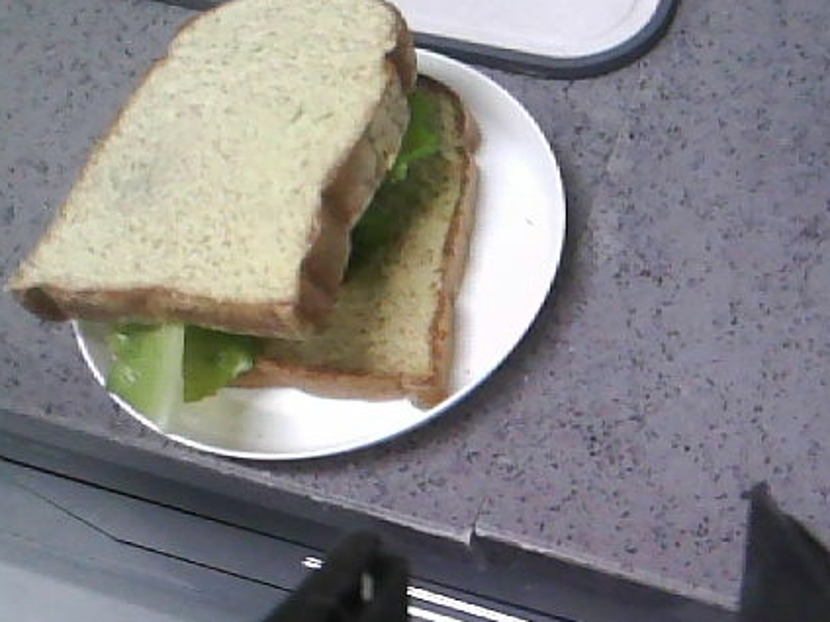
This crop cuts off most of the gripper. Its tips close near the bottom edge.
The separation between the fingertips and the bread @ (214, 206) measures 9 inches.
From the hand's current position, the plate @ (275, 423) is to the left.
To be level with the plate, the gripper must still advance 8 inches.
